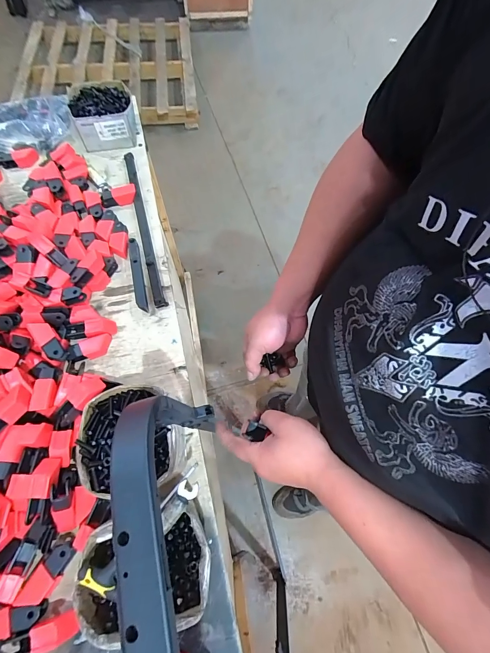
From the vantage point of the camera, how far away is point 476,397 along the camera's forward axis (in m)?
0.21

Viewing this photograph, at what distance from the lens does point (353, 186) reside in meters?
0.37

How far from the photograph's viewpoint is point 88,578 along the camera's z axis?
0.39 meters

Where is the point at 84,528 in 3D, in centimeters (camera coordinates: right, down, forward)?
(-23.5, 29.7, 45.0)

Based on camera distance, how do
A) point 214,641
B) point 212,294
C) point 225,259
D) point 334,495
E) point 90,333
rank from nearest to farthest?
point 334,495 → point 214,641 → point 90,333 → point 212,294 → point 225,259

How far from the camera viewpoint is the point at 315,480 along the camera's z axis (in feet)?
1.13

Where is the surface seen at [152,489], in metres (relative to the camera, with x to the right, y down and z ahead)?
(-0.069, 0.122, 0.230)

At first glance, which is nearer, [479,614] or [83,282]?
[479,614]

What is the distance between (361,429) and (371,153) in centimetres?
30.3

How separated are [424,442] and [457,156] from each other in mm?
201

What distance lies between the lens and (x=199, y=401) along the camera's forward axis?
1.23 meters

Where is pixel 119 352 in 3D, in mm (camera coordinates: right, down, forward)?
(-248, 52, 604)

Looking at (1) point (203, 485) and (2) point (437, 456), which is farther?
(1) point (203, 485)

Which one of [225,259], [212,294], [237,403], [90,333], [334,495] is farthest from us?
[225,259]

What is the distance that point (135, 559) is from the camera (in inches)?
8.09

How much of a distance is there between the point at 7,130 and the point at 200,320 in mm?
916

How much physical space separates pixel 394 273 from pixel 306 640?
131.1cm

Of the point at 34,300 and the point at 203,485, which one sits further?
the point at 34,300

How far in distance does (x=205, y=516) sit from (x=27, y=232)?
68.3 cm

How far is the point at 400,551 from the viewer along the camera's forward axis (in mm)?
289

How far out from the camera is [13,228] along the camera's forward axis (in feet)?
2.21

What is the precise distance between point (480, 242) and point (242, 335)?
1299 mm

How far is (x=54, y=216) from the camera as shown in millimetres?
706
